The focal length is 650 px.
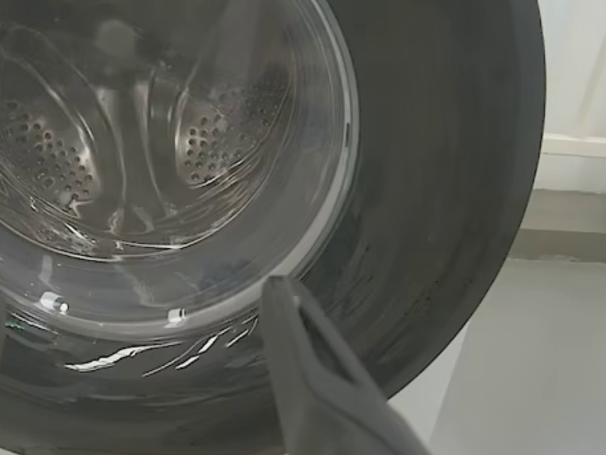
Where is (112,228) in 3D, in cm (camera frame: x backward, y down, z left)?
(-49.3, 0.1, 15.0)

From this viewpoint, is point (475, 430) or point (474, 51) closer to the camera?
point (474, 51)

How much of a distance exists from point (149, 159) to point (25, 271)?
13.1cm

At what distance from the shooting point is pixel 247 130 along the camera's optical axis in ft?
1.605

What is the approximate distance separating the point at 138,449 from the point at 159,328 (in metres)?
0.095

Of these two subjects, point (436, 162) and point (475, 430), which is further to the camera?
point (475, 430)

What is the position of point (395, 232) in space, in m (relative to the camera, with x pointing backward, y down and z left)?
(-0.501, 0.004, -0.066)

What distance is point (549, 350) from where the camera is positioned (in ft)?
4.213

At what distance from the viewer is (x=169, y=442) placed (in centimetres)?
49.2

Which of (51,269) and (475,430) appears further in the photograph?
(475,430)

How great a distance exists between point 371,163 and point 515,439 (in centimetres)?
68.3

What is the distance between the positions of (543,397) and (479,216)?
29.73 inches

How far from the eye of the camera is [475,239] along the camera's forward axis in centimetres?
48.4

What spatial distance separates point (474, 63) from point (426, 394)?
26.9cm

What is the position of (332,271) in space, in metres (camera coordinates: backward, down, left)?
(-0.516, 0.034, -0.021)

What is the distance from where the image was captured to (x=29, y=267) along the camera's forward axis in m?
0.473

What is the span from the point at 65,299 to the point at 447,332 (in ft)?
0.941

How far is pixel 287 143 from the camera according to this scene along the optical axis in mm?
495

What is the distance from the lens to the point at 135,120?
0.466 m

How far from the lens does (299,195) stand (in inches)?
19.96

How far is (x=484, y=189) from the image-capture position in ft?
1.560
